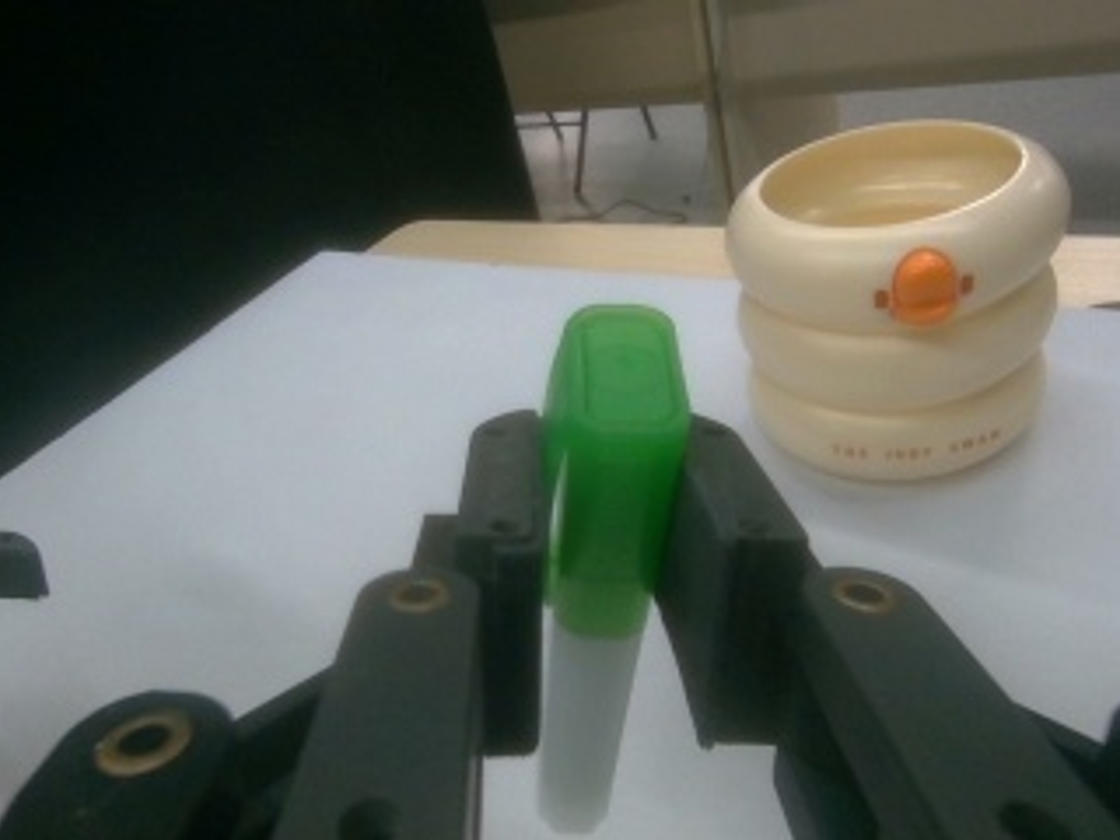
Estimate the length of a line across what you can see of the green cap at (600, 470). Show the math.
Real size ≈ 1.5 cm
Edges: (547, 470), (677, 470)
Size in pixels = 677 - 547 = 130 px
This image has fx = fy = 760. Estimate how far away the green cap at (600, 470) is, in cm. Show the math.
Distance = focal length × real size / size in pixels = 760 × 1.5 / 130 = 8.8 cm
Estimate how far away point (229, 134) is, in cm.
101.4
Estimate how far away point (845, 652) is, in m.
0.060
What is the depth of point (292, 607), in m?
0.316
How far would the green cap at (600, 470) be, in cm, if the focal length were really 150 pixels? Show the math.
Distance = focal length × real size / size in pixels = 150 × 1.5 / 130 = 1.7 cm
